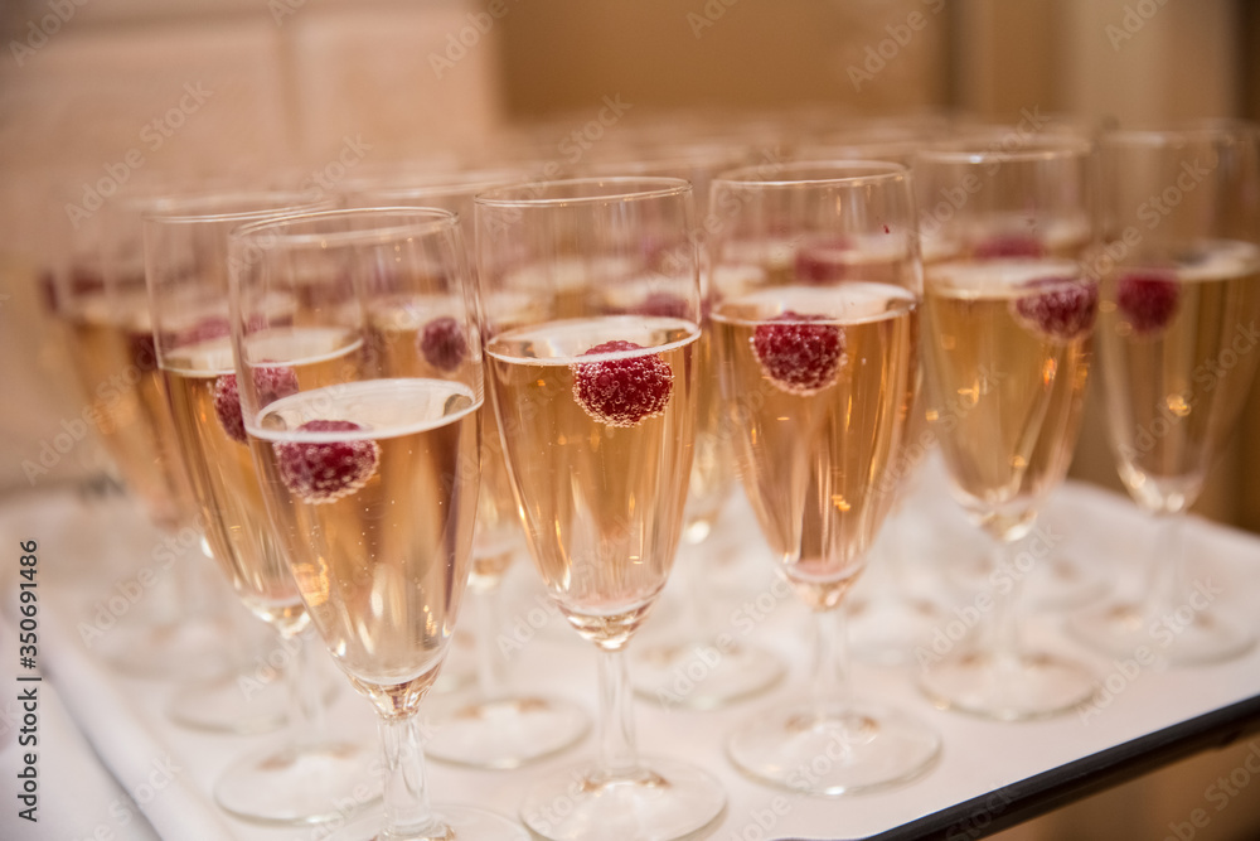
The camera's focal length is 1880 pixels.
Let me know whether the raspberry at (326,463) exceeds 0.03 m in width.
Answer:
No.
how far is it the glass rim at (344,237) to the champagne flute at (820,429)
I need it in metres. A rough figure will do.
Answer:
Roughly 0.14 m.
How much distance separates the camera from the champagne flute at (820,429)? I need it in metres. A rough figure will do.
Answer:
Roughly 0.51 m.
